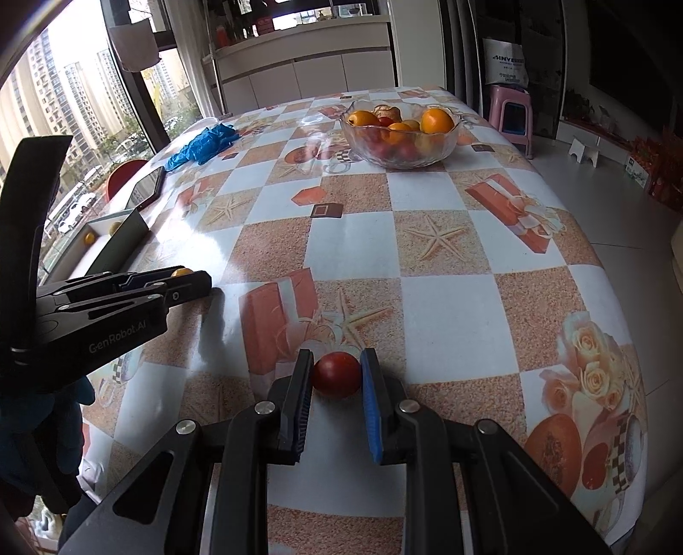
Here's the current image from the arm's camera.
Question: Is point (282,427) or point (428,325) the nearer one?
Answer: point (282,427)

Question: Give me the range from the camera to point (487,356). (in cm) Round it.
Answer: 12

Question: Find the real distance, not the image one, between point (485,391) and point (461,349). (in cm) Round it.
Answer: 3

